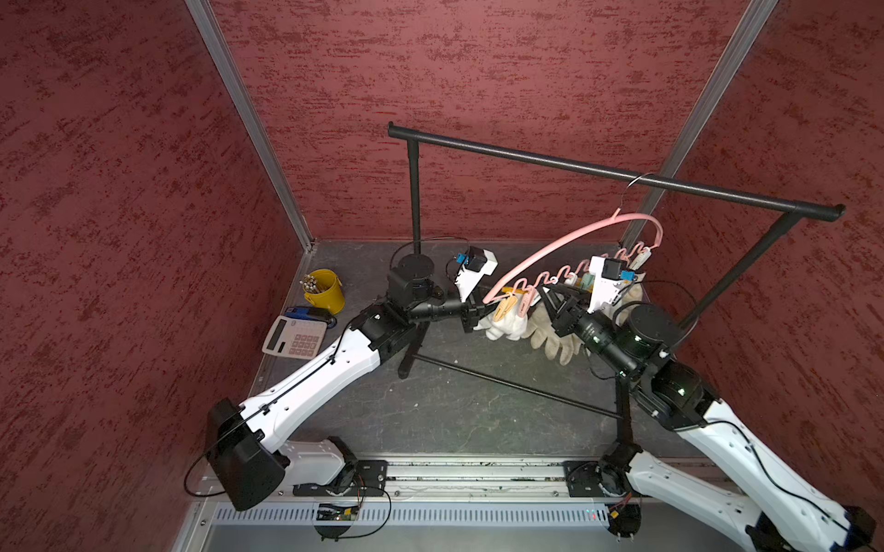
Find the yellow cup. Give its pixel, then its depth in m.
(323, 289), 0.946 m
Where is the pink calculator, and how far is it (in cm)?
(300, 334), 96.3 cm
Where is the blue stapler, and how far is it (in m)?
(320, 315), 0.975 m
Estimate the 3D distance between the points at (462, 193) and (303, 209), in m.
0.558
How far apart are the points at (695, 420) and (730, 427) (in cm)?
4.5
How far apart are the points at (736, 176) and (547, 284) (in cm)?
60.4
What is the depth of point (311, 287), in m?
0.884
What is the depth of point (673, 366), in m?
0.484
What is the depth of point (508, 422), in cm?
83.7
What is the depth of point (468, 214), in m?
1.162
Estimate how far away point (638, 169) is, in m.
1.028
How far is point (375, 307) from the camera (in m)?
0.545
